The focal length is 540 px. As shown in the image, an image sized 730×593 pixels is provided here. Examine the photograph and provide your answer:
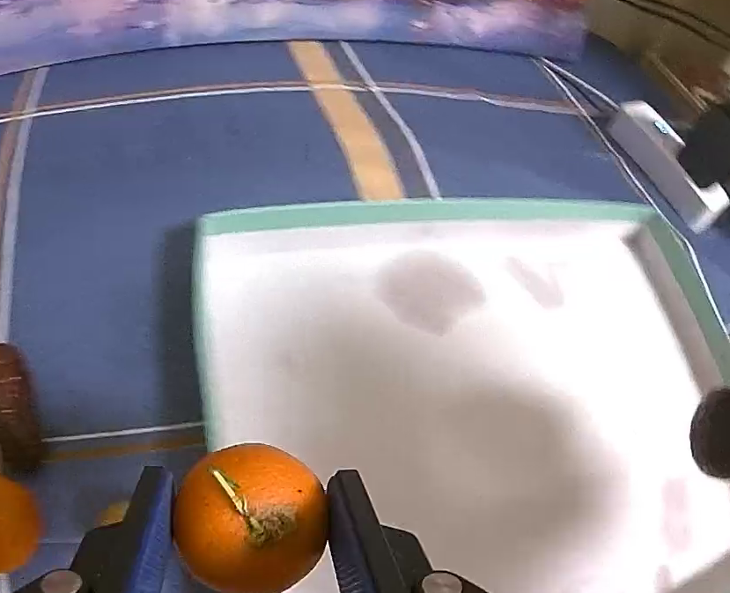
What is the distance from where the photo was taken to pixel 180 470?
0.199 metres

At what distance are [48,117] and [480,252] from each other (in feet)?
0.923

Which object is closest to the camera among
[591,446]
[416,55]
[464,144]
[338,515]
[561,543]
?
[338,515]

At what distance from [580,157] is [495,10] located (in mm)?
156

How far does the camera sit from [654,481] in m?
0.245

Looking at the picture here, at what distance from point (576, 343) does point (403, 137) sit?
6.41 inches

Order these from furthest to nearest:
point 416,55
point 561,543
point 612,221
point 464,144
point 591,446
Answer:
point 416,55
point 464,144
point 612,221
point 591,446
point 561,543

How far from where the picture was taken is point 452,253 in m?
0.294

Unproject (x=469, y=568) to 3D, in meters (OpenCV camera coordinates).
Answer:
(0.048, 0.110, 0.201)

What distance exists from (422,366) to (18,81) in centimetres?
34.3

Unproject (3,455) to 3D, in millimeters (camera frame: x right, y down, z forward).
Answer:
(-140, 62, 171)

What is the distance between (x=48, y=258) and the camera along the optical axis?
0.775 feet

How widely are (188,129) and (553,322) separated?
23.9 centimetres

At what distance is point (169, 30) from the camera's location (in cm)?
35.2

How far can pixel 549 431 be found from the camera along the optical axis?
0.246 m

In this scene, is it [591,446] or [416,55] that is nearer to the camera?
[591,446]

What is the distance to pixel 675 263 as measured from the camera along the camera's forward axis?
312 millimetres

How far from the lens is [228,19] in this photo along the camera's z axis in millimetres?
364

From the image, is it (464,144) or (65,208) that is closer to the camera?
(65,208)

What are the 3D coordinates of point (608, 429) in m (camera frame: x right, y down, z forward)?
(0.129, 0.064, 0.255)

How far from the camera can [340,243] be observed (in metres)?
0.273

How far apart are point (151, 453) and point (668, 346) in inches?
11.72

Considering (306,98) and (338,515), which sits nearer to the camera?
(338,515)
